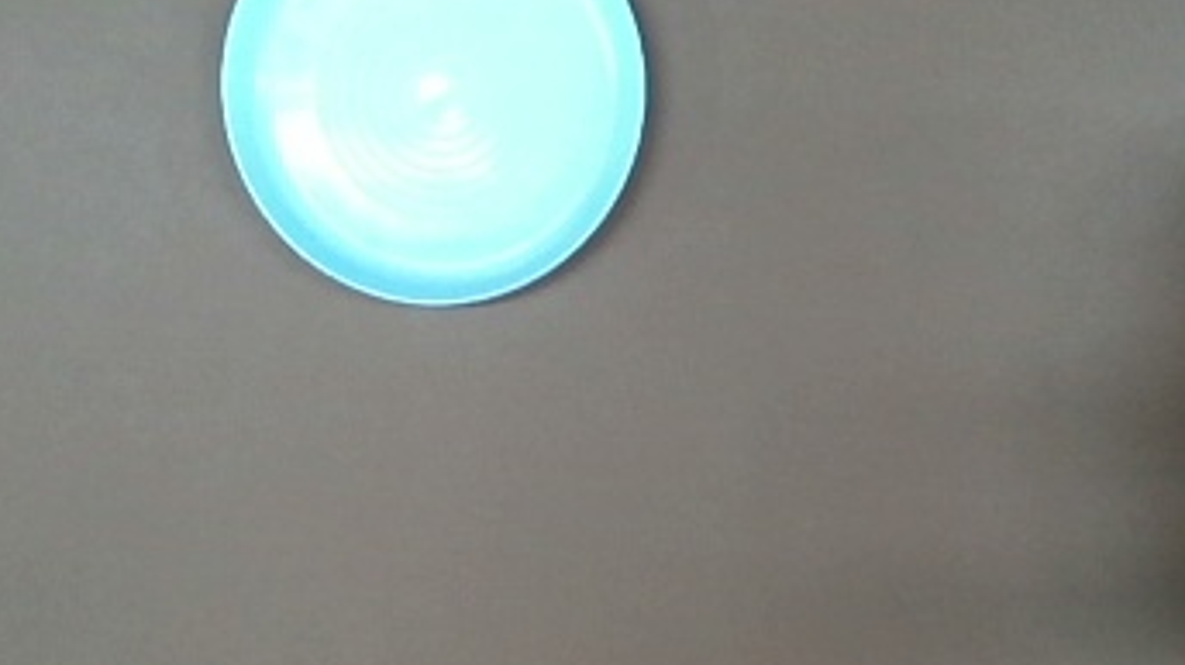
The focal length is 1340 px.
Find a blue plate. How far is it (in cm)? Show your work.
Pixel: (435, 91)
Edge pixels: (222, 56), (645, 116)
Size in the image = sqrt((645 - 222)^2 + (116 - 56)^2) = 427 px
True size ≈ 18.5 cm
Distance = focal length * true size / size in the image = 1340 * 18.5 / 427 = 58.1 cm
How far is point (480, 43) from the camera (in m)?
0.585
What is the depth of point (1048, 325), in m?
0.606
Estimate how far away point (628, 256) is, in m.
0.605
